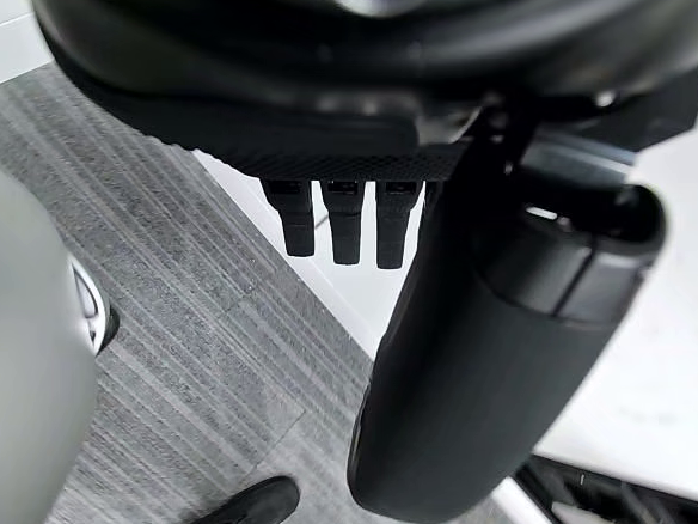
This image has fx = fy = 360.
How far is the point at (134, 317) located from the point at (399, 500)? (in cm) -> Around 57.4cm.
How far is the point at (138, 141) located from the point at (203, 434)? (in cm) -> Around 46.1cm.
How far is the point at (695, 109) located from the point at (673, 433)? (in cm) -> Around 34.2cm.
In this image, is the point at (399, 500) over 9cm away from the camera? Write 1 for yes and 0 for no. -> 0
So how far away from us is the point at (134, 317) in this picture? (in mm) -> Around 539mm.
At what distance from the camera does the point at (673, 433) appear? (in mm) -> Roughly 264mm.
